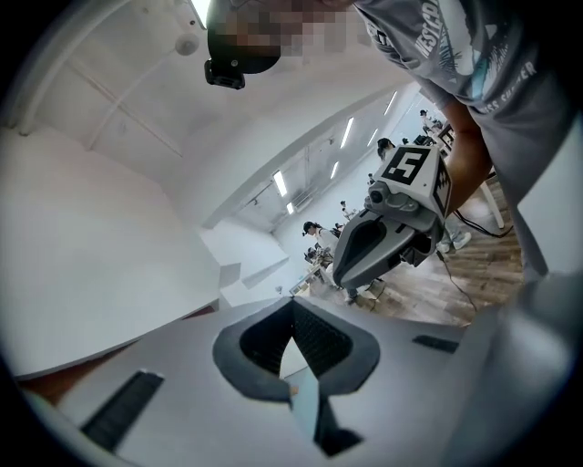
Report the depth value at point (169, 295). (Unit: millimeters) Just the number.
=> 680
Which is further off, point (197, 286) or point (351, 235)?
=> point (197, 286)
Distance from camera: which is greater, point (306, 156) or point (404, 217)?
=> point (306, 156)
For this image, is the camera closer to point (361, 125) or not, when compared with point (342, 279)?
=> Nope
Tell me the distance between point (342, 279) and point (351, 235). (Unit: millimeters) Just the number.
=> 61
